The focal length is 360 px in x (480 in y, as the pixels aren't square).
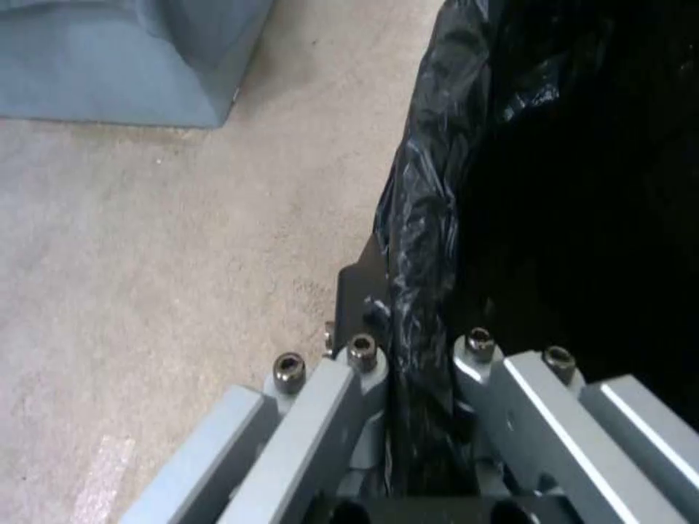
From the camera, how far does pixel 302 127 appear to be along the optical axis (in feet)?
1.835

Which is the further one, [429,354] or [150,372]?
[150,372]

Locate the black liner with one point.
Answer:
(426, 219)

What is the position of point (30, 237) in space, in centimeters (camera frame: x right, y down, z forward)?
(-51.0, -3.3, 56.8)

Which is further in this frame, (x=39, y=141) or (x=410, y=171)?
(x=39, y=141)

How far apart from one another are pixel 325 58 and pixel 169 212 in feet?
1.040

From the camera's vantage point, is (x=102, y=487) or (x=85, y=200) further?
(x=85, y=200)

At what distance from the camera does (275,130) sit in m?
0.567

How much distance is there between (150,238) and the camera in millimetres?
525

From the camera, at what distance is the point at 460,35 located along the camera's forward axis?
0.425 feet

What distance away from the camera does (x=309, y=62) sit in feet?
2.016

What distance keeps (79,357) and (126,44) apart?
32.4cm

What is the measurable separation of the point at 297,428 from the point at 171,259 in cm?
49.2

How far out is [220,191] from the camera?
0.538 metres

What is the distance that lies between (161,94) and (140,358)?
0.302m

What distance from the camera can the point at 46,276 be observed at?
1.742ft

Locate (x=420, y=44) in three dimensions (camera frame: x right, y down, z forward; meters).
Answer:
(0.117, -0.272, 0.587)

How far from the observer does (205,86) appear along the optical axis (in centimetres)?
52.5
